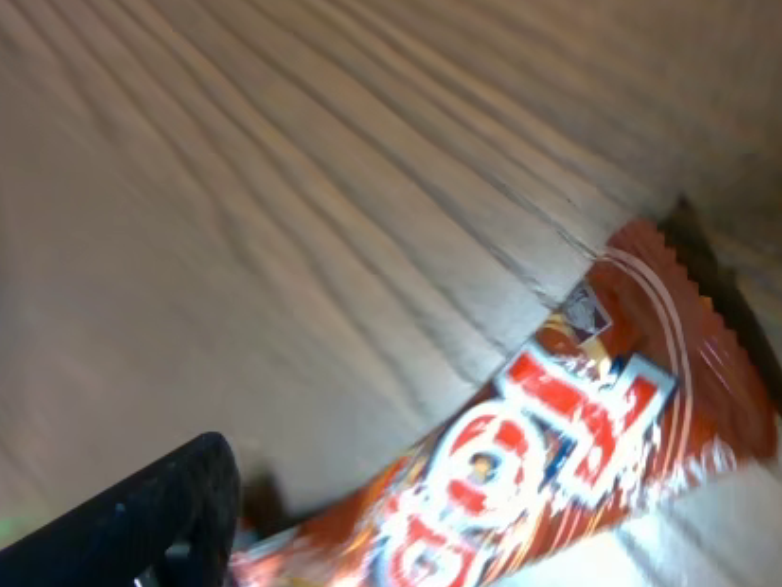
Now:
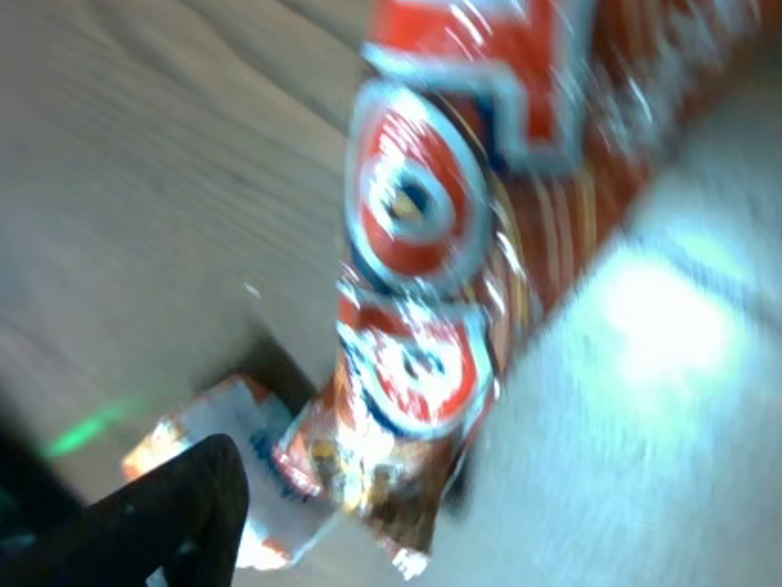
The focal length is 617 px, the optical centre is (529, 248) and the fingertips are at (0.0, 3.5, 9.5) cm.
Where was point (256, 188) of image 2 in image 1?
[293, 369]
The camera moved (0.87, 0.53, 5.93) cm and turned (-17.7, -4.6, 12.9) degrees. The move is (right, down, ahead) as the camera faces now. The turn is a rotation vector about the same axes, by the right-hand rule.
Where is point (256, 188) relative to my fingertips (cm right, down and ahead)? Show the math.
Same point in image 1: (293, 369)
Lens distortion: small
With the camera's turn undone = (293, 369) rotated by (17.7, 4.6, -12.9) degrees = (363, 219)
Parallax in x = 363 - 256 = 107 px
Pixels from centre = 363 - 529 = -166 px
Depth = (focal length · move right - pixels from centre · move ahead) / parallax = (617 · 0.87 - (-166) · 5.93) / 107 = (536.79 - (-984.38)) / 107 = 1521.17 / 107 = 14.2 cm
Right of the camera = (x - centre x) · depth / focal length = (256 - 529) · 14.2 / 617 = -6.3 cm
Down from the camera = (y - centre y) · depth / focal length = (188 - 248) · 14.2 / 617 = -1.4 cm
From the fingertips = (right, down, depth) - fingertips = (-6.3, -1.4, 14.2) - (0.0, 3.5, 9.5) = (-6.3, -4.9, 4.7) cm
Would the fingertips close on that exact spot? no
